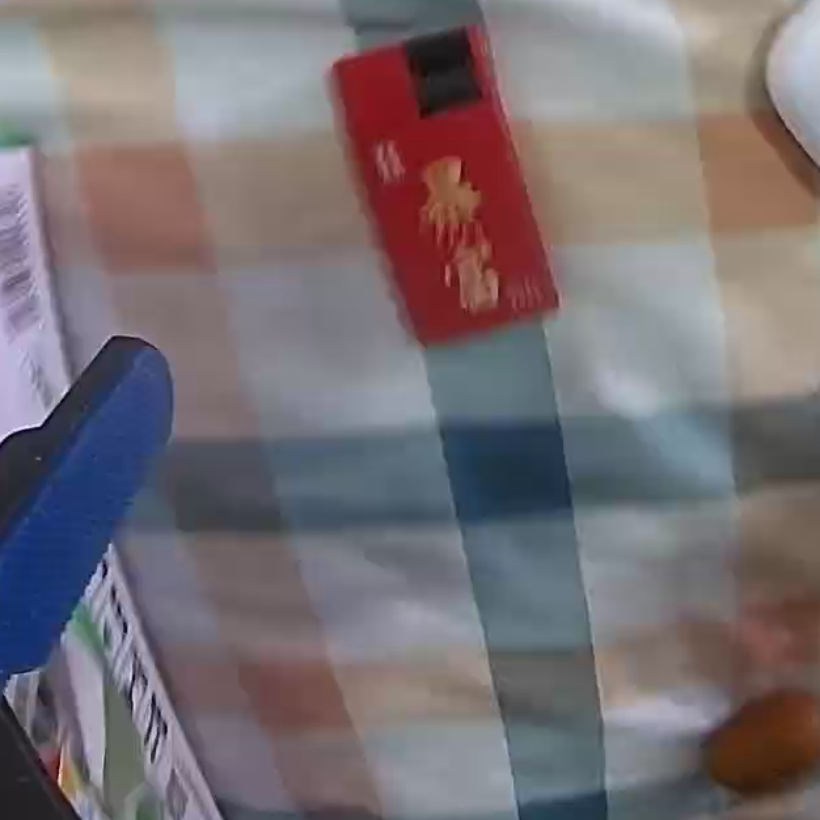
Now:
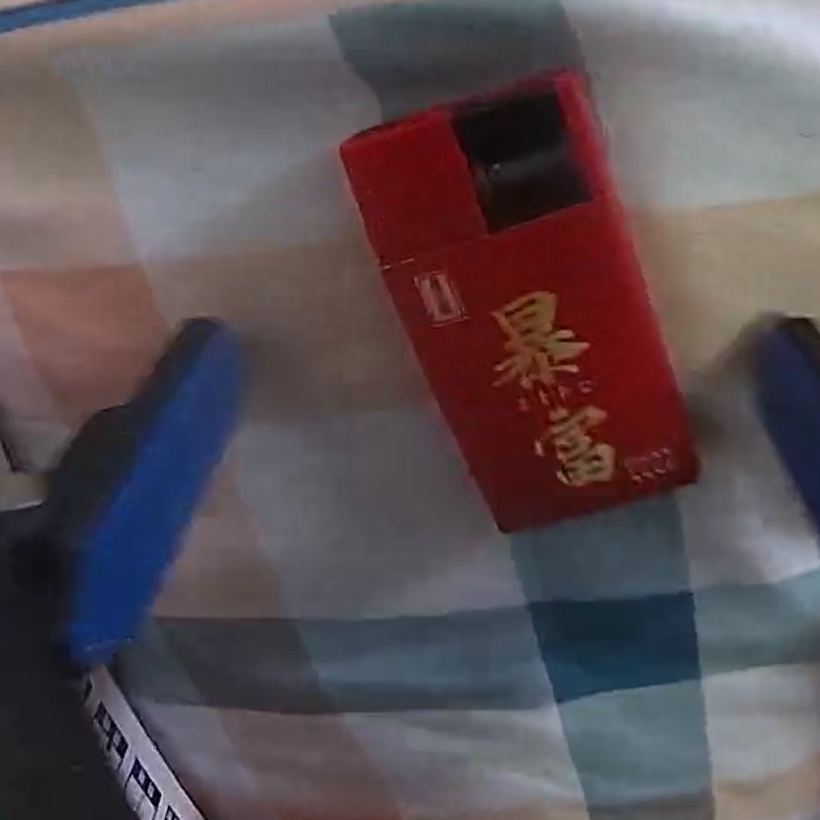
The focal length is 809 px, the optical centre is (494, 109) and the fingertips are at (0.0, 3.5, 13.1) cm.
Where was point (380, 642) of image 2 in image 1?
[325, 458]
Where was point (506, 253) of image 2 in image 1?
[431, 135]
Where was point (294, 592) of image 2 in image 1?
[266, 411]
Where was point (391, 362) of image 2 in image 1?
[353, 211]
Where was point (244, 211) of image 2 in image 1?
[264, 107]
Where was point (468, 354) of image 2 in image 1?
[403, 200]
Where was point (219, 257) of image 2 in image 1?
[242, 139]
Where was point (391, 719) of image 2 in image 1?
[328, 545]
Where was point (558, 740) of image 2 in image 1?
[462, 573]
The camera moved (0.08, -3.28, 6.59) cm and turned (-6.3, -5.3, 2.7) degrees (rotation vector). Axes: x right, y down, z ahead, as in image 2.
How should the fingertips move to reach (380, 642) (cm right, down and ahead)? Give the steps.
In image 1: (325, 458)
Lens distortion: too large to triangulate
Estimated depth ~ 12.6 cm
Right of the camera ~ -2.1 cm
Down from the camera ~ 10.0 cm
From the fingertips = (right, down, depth) - fingertips = (-2.1, 10.0, 12.6) - (0.0, 3.5, 13.1) = (-2.1, 6.5, -0.5) cm
Between the fingers? no
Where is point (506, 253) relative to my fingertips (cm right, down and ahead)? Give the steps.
In image 1: (431, 135)
Lens distortion: small
With the camera's turn undone = (431, 135) rotated by (6.3, 5.3, -2.7) degrees = (505, 47)
Shift in y = 47 - 253 = -206 px
Pixels from centre = 47 - 109 = -62 px
Depth = (focal length * move down - pixels from centre * move ahead) / shift = (809 * (-3.28) - (-62) * 6.59) / (-206) = (-2653.52 - (-408.58)) / (-206) = -2244.94 / (-206) = 10.9 cm
Right of the camera = (x - centre x) * depth / focal length = (506 - 494) * 10.9 / 809 = 0.2 cm
Down from the camera = (y - centre y) * depth / focal length = (253 - 109) * 10.9 / 809 = 1.9 cm
From the fingertips = (right, down, depth) - fingertips = (0.2, 1.9, 10.9) - (0.0, 3.5, 13.1) = (0.2, -1.6, -2.2) cm
Between the fingers? no
